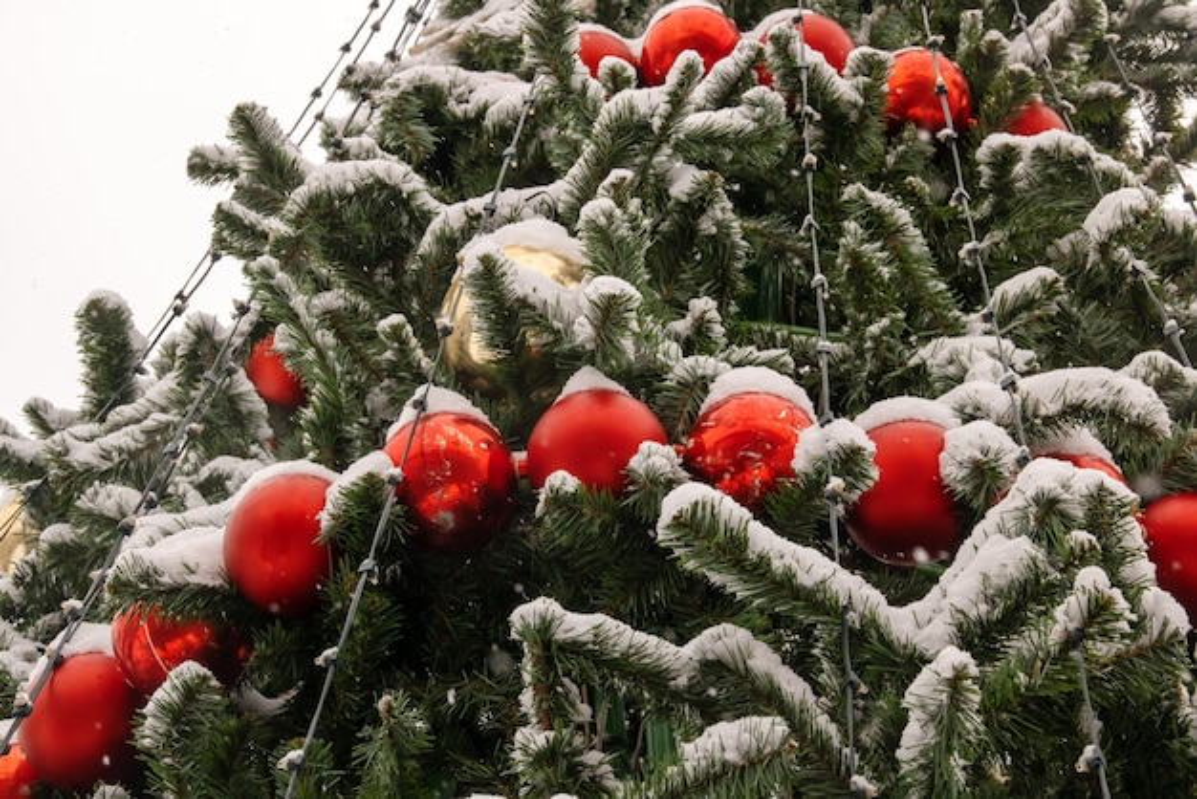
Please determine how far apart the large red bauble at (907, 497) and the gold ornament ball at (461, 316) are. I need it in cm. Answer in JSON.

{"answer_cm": 72}

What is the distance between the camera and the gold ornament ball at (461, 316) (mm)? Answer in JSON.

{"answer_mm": 2880}

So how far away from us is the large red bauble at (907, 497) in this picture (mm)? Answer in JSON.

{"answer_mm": 2596}

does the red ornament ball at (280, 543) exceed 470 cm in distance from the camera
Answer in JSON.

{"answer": false}

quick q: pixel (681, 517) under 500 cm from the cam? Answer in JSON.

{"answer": true}

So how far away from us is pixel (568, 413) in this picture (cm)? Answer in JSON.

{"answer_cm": 261}

